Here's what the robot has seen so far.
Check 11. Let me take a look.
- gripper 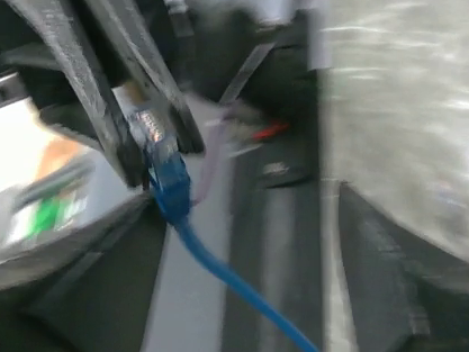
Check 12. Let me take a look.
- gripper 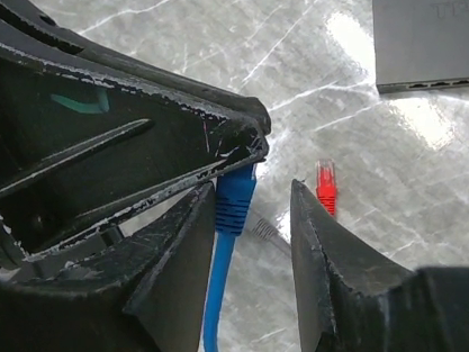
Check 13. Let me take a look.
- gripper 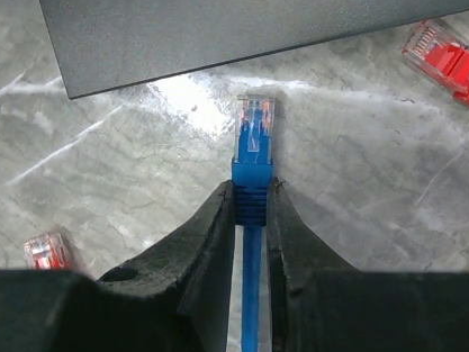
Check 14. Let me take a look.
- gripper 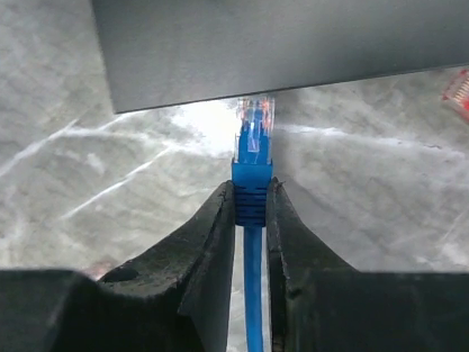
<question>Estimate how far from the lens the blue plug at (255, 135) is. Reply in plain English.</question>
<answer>Roughly 14.1 cm from the viewpoint.</answer>
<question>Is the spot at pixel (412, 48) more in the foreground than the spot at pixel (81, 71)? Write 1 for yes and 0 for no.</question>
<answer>1</answer>
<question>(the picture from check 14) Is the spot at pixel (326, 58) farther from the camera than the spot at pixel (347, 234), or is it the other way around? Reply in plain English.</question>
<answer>Looks like the spot at pixel (347, 234).</answer>
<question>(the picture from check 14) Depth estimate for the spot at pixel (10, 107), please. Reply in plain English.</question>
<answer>17.9 cm from the camera.</answer>
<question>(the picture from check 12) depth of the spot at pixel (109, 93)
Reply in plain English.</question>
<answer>I'd say 13.1 cm.</answer>
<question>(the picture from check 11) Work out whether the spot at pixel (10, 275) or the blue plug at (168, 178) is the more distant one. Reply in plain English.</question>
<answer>My answer is the blue plug at (168, 178).</answer>
